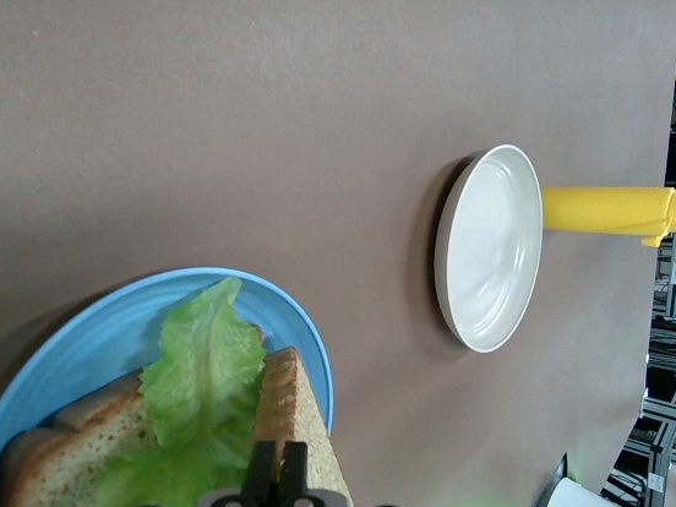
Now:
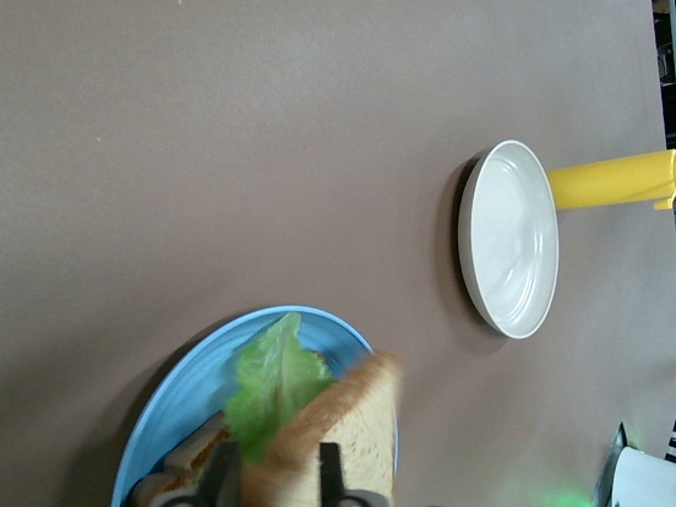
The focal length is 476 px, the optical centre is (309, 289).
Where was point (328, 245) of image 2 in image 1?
[292, 215]
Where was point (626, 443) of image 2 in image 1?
[566, 474]
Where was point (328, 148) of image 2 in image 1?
[311, 109]
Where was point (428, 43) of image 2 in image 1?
[443, 22]
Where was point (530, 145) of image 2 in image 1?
[530, 154]
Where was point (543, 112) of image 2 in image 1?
[550, 125]
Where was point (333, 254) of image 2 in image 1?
[296, 225]
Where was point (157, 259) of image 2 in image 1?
[86, 188]
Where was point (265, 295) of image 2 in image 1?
[209, 255]
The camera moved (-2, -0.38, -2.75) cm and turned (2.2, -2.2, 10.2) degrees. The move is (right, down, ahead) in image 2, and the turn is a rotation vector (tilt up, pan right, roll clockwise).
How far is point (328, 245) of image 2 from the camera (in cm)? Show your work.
In image 1: (292, 215)
Lens distortion: small
Without the rotation = (292, 215) rotated by (-2.2, 2.2, -10.2) degrees = (299, 236)
Shift in x = 299 - 328 = -29 px
Pixels from centre = 299 - 309 = -10 px
Depth = (focal length * move right - pixels from centre * move ahead) / shift = (476 * (-2) - (-10) * (-2.75)) / (-29) = (-952 - 27.5) / (-29) = -979.5 / (-29) = 33.8 cm
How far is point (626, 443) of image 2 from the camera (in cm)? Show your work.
In image 1: (566, 474)
Lens distortion: small
Without the rotation = (566, 474) rotated by (-2.2, 2.2, -10.2) degrees = (626, 448)
Shift in y = 448 - 443 = 5 px, too small to triangulate
Depth by eye ~ 83.8 cm
